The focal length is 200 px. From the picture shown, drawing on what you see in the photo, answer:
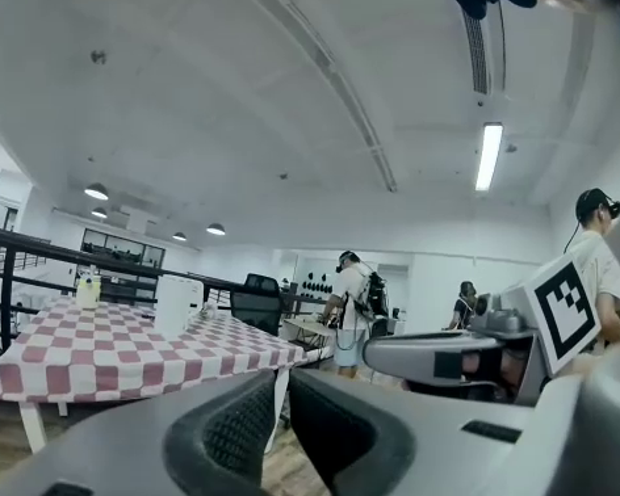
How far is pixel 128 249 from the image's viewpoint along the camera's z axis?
203.64 inches

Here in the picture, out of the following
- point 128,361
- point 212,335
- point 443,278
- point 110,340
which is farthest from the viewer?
point 443,278

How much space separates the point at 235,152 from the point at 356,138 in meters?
2.316

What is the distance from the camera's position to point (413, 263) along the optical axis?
3487 millimetres

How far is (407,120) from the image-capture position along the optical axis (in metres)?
2.416

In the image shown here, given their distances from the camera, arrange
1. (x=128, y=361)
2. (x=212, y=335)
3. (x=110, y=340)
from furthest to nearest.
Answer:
(x=212, y=335) → (x=110, y=340) → (x=128, y=361)

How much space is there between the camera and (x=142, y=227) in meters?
5.123

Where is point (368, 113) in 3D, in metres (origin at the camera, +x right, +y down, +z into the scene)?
(0.768, -1.699, 2.312)

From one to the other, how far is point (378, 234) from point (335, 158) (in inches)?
65.38

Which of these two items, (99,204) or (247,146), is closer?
(247,146)

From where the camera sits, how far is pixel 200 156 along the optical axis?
377.8cm

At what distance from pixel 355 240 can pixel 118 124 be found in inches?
204.36

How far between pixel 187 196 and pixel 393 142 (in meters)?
5.516

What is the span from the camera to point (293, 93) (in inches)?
94.80

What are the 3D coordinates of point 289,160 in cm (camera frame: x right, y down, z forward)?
(-37.0, -175.3, 385.6)

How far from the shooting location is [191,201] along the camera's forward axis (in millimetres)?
5595

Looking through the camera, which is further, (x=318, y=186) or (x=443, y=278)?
(x=318, y=186)

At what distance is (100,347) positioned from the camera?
1.130 feet

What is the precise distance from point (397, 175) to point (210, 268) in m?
5.749

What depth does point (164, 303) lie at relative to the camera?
26.15 inches

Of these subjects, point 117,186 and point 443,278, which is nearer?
point 443,278

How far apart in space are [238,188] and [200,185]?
1.086 meters

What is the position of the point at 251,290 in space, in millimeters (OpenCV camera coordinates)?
(-501, 365, 1625)
